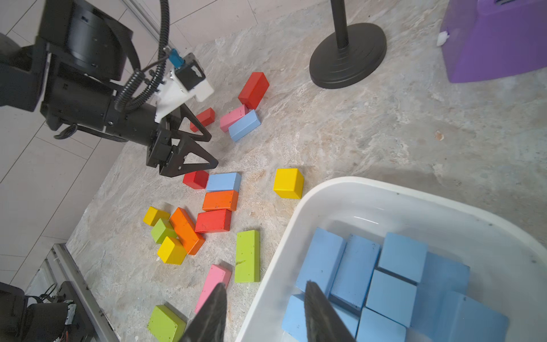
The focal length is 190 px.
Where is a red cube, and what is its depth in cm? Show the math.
Location: (255, 88)
Edge pixels: (245, 105), (264, 74)
Apparent size = sqrt((264 - 245)^2 + (105 - 74)^2) = 36 px
Real size ≈ 6.8 cm
Depth = focal length * real size / apparent size = 190 * 6.8 / 36 = 35.9 cm
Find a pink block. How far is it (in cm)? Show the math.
Location: (238, 113)
Edge pixels: (220, 127), (245, 105)
Apparent size = sqrt((245 - 220)^2 + (127 - 105)^2) = 33 px
Real size ≈ 6.6 cm
Depth = focal length * real size / apparent size = 190 * 6.6 / 33 = 38.0 cm
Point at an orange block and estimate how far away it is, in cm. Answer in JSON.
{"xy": [192, 240], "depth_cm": 31.2}
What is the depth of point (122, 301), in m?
0.360
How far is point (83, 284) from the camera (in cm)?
45.0
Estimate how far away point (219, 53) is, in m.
0.575
